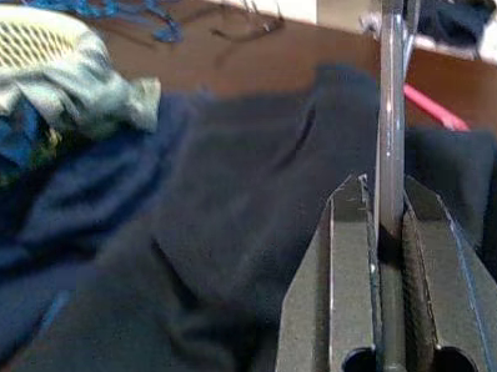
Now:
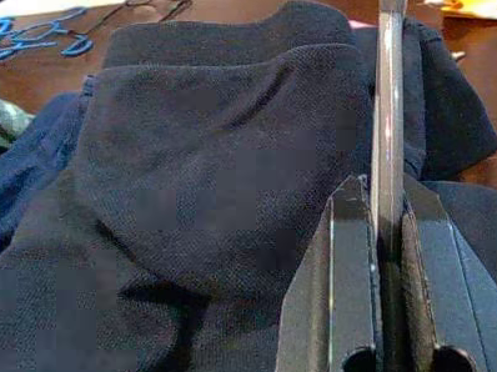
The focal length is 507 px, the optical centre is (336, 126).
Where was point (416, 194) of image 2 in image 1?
on the gripper
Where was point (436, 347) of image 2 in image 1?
on the gripper
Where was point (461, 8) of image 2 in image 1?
out of view
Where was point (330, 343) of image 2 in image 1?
on the gripper
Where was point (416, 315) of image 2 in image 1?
on the gripper
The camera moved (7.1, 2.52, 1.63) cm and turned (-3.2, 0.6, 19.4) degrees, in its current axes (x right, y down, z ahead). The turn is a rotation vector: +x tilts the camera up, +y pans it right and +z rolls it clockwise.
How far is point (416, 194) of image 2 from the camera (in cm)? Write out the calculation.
Match in image 1: it moves with the camera, so can't triangulate
Estimated depth: about 9.5 cm
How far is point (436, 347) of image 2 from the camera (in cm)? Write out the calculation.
Match in image 1: it moves with the camera, so can't triangulate
Estimated depth: about 6.5 cm
